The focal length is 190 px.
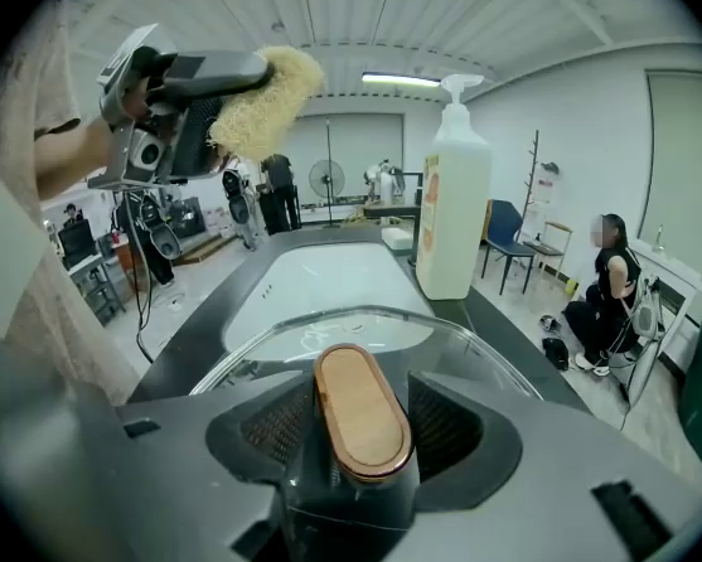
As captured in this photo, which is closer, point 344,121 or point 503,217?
point 503,217

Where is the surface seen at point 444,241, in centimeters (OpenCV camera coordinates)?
(11.9, -5.1, 22.5)

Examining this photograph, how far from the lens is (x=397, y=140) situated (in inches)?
149.44

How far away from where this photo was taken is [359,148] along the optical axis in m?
3.916

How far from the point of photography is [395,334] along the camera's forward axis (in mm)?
219

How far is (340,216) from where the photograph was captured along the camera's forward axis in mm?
4524

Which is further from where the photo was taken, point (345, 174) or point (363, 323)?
point (345, 174)

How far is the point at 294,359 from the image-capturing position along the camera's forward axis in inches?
7.55

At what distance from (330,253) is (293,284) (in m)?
0.170

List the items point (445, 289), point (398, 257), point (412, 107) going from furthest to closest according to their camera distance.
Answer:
point (412, 107) > point (398, 257) > point (445, 289)

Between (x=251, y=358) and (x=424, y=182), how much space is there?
33.0 cm

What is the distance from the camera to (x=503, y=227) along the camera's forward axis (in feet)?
5.078

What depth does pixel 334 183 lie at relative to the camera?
12.854ft

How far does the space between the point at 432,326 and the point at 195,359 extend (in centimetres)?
29.9

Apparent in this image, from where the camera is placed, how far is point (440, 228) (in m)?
0.220

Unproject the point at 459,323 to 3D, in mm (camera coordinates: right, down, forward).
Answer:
(144, 57, 228)

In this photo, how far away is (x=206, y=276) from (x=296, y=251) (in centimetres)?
266.8
